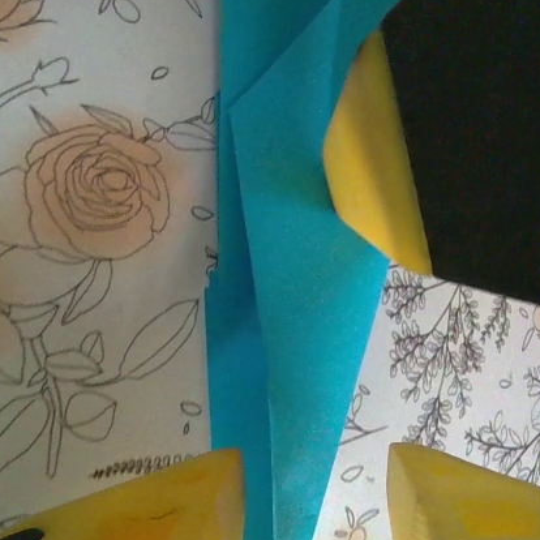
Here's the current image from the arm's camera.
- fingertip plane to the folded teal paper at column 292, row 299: 28 millimeters.
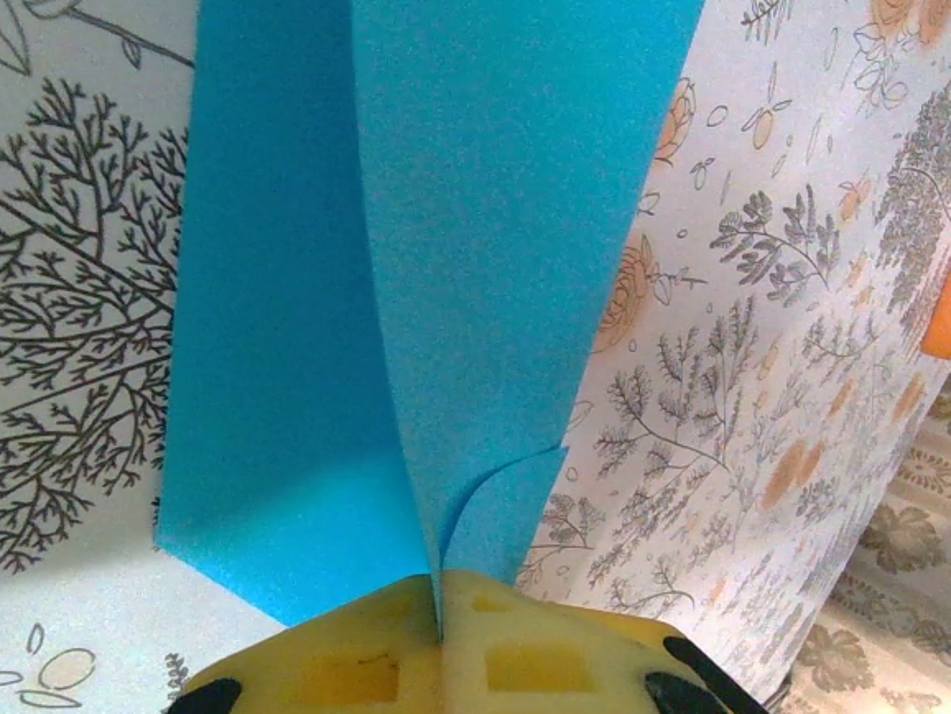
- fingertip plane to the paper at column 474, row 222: 36 millimeters.
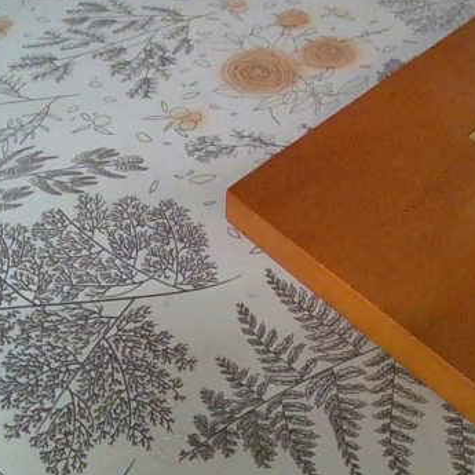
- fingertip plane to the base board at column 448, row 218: 103 millimeters.
